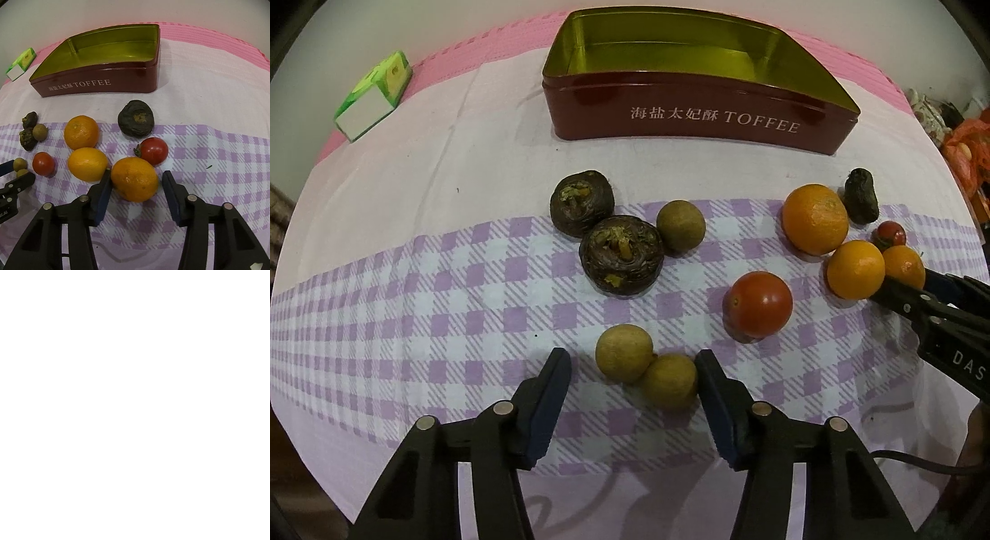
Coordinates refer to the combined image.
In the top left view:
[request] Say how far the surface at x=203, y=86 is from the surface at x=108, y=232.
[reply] Approx. 232 mm.
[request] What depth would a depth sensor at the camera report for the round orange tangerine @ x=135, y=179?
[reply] Approx. 94 mm.
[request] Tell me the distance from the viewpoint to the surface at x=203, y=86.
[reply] Approx. 167 mm.
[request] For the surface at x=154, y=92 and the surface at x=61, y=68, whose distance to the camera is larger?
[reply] The surface at x=61, y=68.
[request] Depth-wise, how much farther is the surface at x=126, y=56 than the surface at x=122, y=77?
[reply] Approx. 68 mm.
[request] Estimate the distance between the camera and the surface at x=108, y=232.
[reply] Approx. 104 mm.
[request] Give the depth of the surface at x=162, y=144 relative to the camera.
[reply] Approx. 117 mm.
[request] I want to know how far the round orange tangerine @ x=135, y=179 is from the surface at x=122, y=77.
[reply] Approx. 120 mm.
